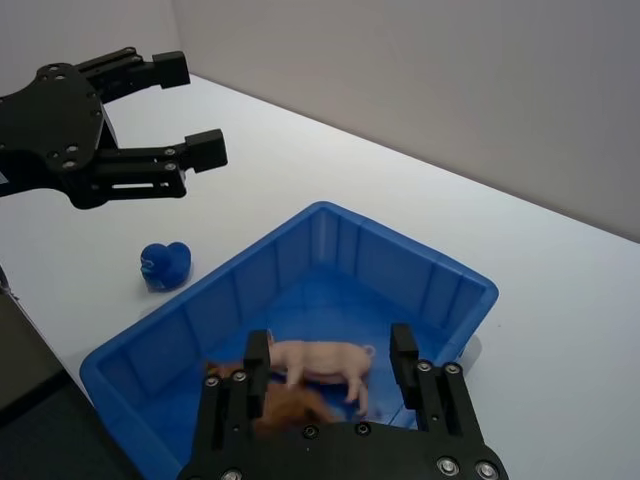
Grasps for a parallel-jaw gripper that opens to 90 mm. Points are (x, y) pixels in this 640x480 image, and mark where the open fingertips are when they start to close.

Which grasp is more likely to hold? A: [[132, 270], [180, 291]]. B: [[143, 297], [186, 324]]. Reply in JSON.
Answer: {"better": "A", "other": "misses"}

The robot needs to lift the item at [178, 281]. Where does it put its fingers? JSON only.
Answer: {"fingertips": [[168, 297], [173, 237]]}

